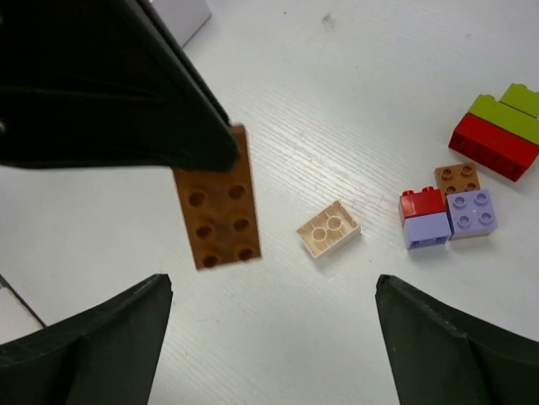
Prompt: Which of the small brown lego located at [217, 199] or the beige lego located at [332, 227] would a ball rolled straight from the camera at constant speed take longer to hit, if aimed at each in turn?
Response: the beige lego

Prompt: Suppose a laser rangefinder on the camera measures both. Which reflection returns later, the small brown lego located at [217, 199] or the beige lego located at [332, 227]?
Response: the beige lego

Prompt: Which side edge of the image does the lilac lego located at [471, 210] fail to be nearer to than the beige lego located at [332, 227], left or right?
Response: left

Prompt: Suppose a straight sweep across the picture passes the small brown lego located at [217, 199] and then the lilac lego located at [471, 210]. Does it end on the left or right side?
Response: right

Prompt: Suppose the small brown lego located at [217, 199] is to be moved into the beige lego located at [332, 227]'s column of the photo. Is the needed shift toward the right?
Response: yes

